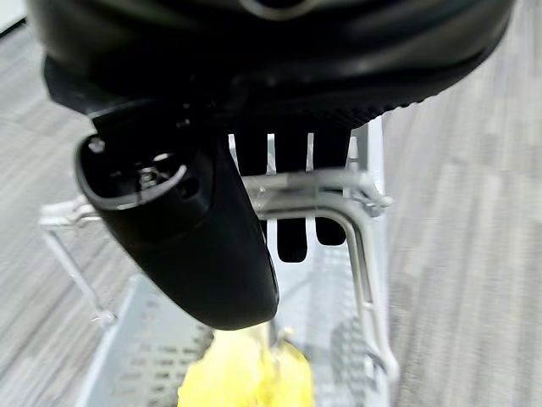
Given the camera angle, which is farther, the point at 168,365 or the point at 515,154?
the point at 515,154

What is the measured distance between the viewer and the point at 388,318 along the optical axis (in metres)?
0.554

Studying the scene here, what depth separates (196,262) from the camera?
6.6 cm

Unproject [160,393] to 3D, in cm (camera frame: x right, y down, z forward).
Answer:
(-14.0, 23.2, 32.6)

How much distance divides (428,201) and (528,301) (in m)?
0.296

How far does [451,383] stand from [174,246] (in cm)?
64.6

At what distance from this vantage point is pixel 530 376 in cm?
47.4

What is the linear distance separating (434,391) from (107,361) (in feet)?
1.829

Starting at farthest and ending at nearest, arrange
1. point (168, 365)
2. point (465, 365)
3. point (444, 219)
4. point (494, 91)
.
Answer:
point (494, 91) > point (444, 219) > point (465, 365) > point (168, 365)

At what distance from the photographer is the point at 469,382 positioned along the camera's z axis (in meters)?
0.483

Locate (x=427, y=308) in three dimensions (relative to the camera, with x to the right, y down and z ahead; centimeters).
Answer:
(34.1, 20.9, 55.7)

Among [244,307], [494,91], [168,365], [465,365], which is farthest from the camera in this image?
[494,91]

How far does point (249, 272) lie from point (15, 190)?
120.0 cm

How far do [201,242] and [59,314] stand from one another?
2.663 ft

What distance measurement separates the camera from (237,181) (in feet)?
0.227

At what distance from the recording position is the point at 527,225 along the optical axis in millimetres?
625

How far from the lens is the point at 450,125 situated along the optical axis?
82.5cm

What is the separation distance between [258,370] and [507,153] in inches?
35.92

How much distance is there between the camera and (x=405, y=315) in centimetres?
55.4

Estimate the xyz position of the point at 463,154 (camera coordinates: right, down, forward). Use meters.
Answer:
(0.575, -0.170, 0.761)

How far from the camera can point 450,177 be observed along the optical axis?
725 mm

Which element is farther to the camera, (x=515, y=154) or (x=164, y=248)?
(x=515, y=154)

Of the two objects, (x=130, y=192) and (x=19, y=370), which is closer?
(x=130, y=192)
